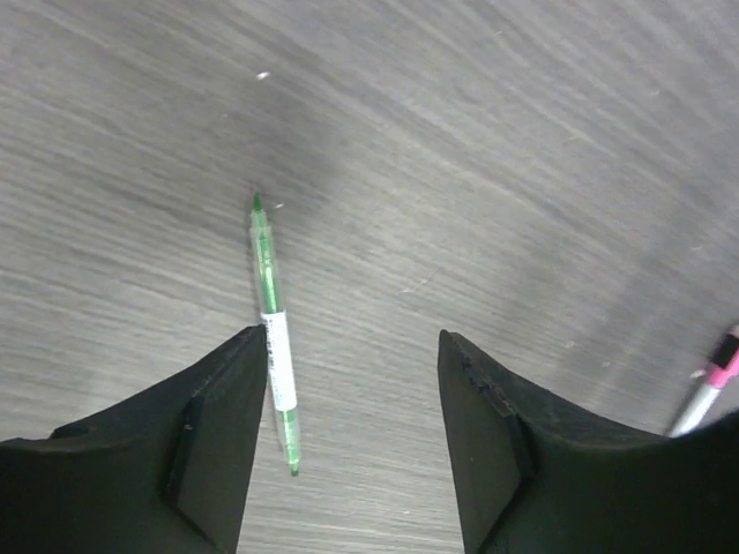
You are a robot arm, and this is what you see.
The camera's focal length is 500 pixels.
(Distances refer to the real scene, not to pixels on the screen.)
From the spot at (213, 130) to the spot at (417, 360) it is 137 mm.
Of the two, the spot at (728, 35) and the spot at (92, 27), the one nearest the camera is the spot at (92, 27).
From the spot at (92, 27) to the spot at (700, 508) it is 177 mm.
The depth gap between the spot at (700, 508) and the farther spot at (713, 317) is 258 mm.
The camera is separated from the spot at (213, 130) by 167 mm.
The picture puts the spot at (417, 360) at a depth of 238 mm.
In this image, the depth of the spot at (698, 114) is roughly 232 mm.
